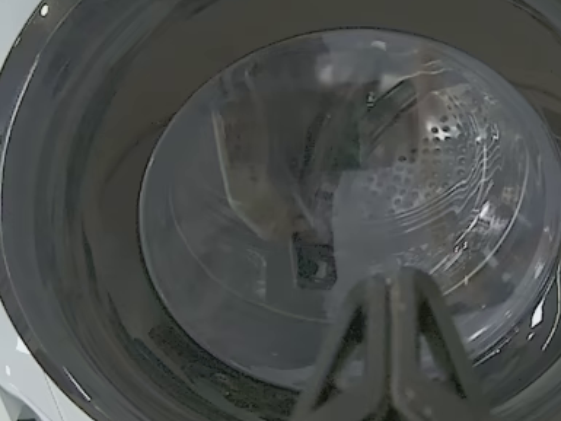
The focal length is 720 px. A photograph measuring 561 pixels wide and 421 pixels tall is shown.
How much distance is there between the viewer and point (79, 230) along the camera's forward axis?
499 millimetres

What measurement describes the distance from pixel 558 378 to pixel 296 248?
23.3 centimetres

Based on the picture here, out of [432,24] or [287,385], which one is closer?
[432,24]

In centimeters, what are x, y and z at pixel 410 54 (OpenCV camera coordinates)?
(8.5, -10.3, 46.7)

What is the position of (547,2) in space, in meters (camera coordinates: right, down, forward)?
(0.158, -0.125, 0.414)

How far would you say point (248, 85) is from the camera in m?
0.476

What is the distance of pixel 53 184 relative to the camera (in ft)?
1.573

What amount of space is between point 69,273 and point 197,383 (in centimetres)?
13.2

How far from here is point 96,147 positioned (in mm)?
471

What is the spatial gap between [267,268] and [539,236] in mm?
208

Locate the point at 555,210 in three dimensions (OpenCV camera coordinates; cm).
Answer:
(19.7, 0.0, 49.5)

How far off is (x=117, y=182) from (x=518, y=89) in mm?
269

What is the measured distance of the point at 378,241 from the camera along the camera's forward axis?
0.549 metres

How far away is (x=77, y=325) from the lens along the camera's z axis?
53.2 cm

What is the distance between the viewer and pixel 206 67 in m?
0.449

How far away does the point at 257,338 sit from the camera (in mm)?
576

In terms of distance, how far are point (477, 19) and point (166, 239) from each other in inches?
10.19

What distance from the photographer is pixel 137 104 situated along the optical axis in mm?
458

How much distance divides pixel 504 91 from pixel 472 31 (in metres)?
0.054
